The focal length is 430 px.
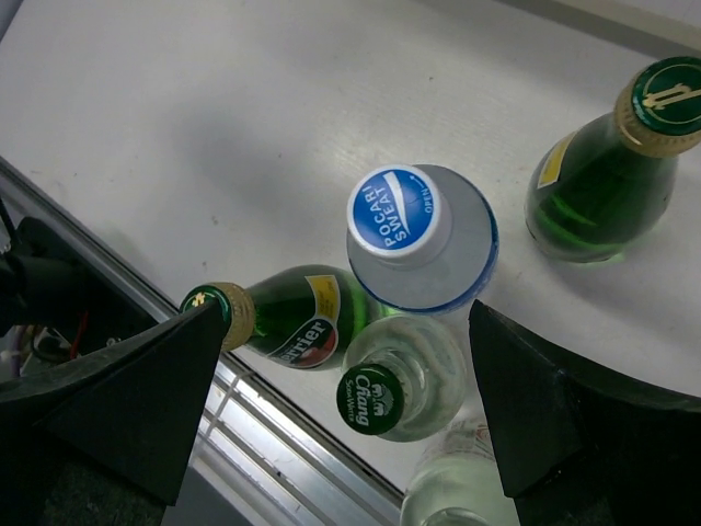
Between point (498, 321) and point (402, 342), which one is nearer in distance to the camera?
point (498, 321)

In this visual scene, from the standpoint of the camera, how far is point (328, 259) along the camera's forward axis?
35.6 cm

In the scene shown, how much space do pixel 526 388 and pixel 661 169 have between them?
0.112 metres

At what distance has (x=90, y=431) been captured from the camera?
79 mm

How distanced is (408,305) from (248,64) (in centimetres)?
33.2

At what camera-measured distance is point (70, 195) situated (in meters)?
0.452

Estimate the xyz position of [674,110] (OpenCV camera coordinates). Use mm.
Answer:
(94, -45, 127)

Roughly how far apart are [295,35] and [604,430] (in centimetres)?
40.9

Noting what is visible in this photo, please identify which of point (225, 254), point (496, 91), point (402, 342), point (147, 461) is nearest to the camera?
point (147, 461)

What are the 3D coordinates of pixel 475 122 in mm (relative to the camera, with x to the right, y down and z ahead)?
(90, -107, 332)

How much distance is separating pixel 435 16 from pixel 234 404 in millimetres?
363

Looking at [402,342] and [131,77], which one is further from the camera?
[131,77]

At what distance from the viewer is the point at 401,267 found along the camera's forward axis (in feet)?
0.465

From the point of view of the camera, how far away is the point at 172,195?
41.1 centimetres

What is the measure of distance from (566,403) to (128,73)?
1.681ft

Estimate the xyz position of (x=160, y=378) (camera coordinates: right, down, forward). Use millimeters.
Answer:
(-49, 29, 105)

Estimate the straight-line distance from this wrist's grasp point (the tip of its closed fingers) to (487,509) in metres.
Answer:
0.112

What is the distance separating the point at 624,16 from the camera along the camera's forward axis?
0.839 ft

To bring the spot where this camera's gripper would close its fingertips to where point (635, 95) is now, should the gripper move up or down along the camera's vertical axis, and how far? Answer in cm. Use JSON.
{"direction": "up", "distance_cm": 7.0}

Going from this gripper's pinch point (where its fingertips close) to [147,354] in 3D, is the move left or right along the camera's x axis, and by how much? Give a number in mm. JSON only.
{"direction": "left", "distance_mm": 44}

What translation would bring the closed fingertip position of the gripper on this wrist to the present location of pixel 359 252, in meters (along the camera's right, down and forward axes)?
(0.006, -0.022, 0.018)

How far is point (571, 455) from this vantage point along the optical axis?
0.250 feet

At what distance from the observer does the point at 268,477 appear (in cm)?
34.8

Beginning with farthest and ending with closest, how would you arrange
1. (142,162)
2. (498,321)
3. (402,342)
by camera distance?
(142,162) > (402,342) > (498,321)

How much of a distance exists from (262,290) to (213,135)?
0.256 metres

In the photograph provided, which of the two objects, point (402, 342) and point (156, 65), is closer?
point (402, 342)

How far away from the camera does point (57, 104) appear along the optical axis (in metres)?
0.473
